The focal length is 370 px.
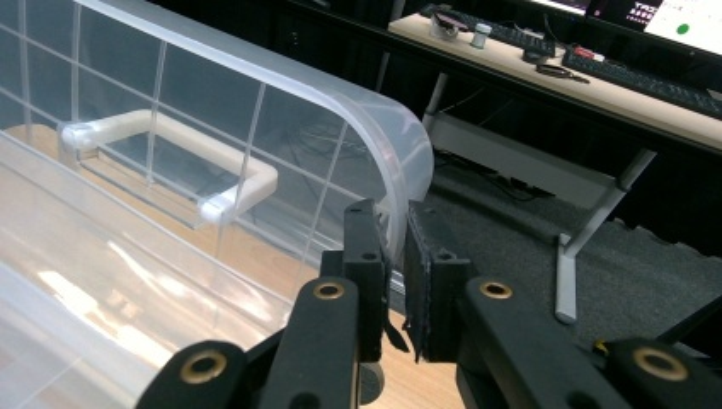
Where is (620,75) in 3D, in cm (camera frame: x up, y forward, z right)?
(37.2, 106.2, 75.4)

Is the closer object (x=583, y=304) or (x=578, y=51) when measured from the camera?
(x=578, y=51)

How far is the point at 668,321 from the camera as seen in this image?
4.631 ft

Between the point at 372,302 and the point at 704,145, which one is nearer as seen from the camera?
the point at 372,302

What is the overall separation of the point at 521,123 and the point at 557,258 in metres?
0.614

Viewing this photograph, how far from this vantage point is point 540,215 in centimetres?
177.5

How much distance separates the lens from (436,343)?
7.9cm

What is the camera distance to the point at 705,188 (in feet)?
5.293

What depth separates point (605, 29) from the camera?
3.858 feet

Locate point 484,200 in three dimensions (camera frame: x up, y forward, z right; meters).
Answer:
(0.020, 1.783, 0.598)

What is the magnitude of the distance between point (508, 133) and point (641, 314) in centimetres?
89.9

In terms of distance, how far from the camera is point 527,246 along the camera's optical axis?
1.580 metres

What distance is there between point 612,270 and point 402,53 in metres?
1.341

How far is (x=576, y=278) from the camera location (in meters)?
1.486

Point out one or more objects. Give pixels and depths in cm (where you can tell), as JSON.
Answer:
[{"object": "desk clutter", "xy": [527, 46], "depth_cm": 108.8}, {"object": "lid", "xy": [256, 109]}]

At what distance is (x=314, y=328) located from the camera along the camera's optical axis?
0.060 m

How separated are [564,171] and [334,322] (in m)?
1.573

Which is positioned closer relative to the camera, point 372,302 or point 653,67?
point 372,302
